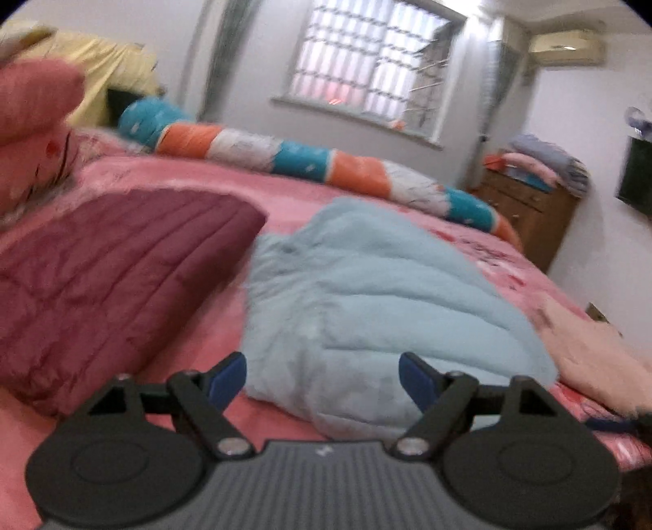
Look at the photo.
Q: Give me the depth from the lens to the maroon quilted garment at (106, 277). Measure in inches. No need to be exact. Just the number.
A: 10
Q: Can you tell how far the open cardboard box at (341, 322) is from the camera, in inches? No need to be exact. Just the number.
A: open cardboard box not visible
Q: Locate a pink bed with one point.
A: (195, 326)
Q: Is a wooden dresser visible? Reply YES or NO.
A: YES
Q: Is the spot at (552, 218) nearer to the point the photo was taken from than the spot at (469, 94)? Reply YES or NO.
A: YES
